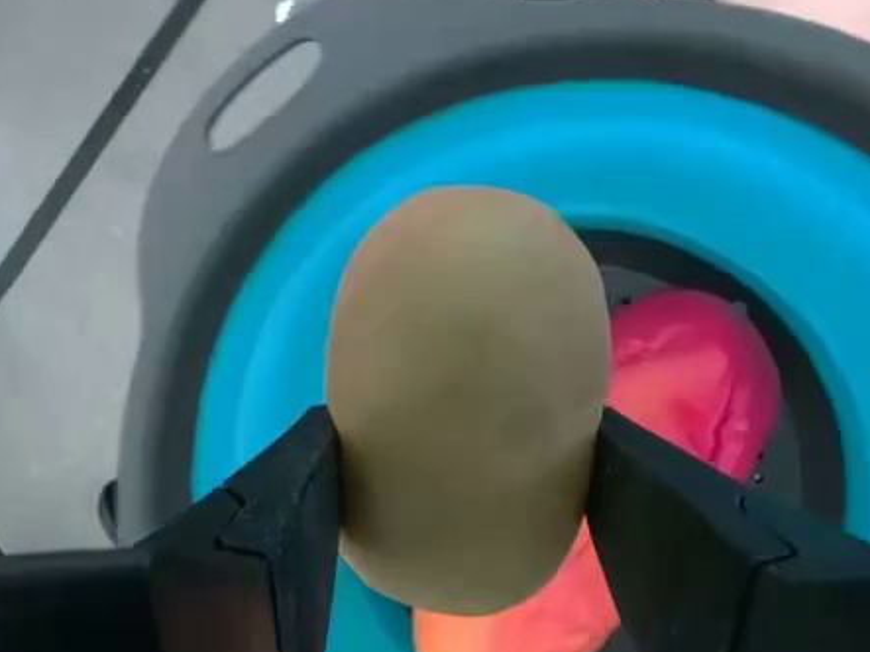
Q1. What's the overall length of the olive-brown oval fruit?
A1. 67 millimeters.

Q2. I'm about to grab the olive-brown oval fruit. How wide is it?
A2. 42 millimeters.

Q3. Report the depth value at the olive-brown oval fruit.
A3. 89 millimeters.

